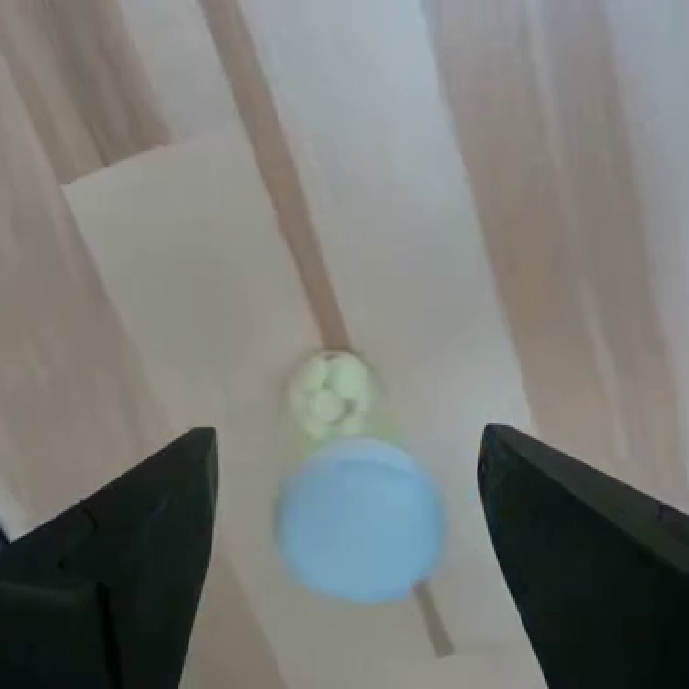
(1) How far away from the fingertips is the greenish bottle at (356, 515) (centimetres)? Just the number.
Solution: 1.7
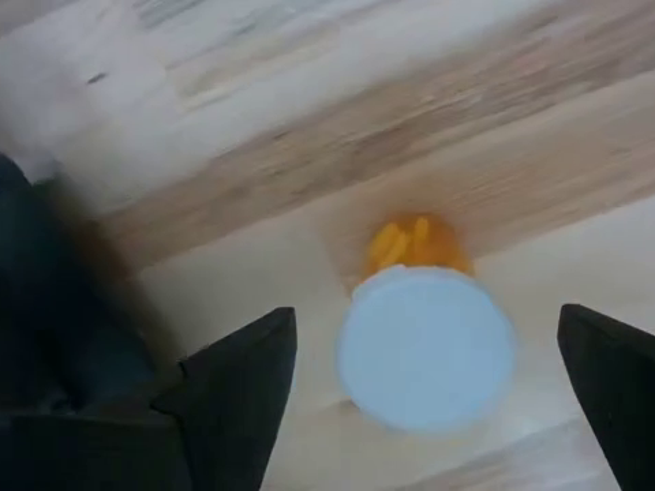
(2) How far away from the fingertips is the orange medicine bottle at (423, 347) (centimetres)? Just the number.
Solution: 1.1
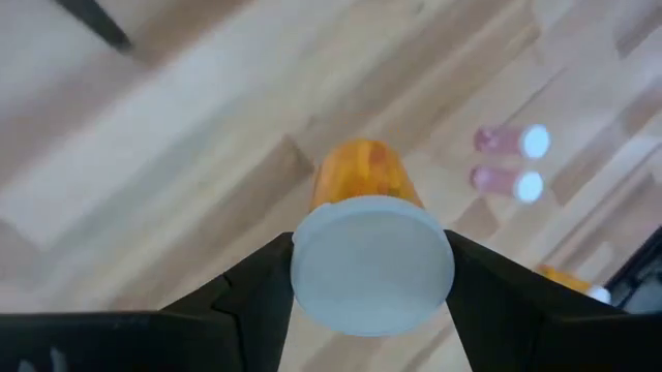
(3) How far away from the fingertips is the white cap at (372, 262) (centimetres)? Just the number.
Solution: 2.0
